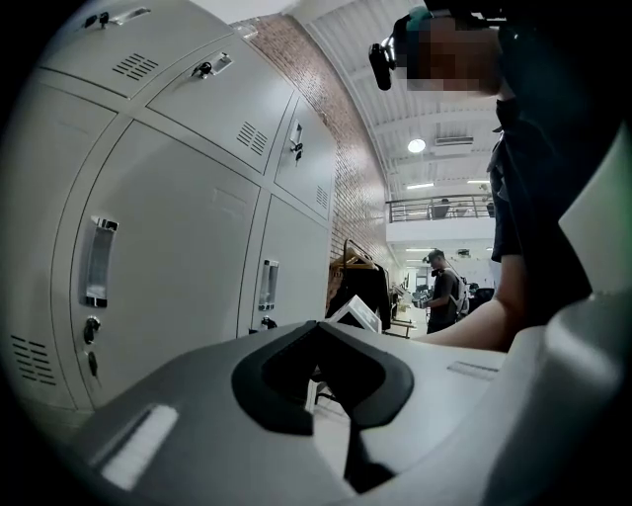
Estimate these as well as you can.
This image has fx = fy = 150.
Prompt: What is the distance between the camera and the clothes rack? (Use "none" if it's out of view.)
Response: 1.4 m.

